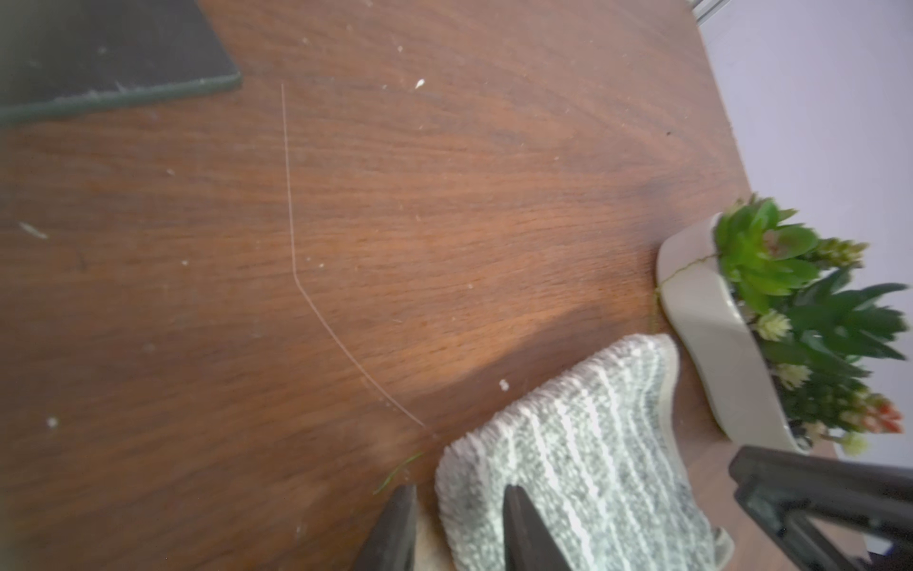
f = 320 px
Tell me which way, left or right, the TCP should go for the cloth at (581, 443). Looks like right.
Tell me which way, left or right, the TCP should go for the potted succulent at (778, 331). Looks like right.
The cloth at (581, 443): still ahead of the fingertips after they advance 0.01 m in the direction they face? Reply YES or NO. YES
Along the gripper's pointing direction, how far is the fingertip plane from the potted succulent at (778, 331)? 9.4 cm.
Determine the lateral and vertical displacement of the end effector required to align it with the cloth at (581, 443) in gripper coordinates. You'd move 5.4 cm right and 2.6 cm down.
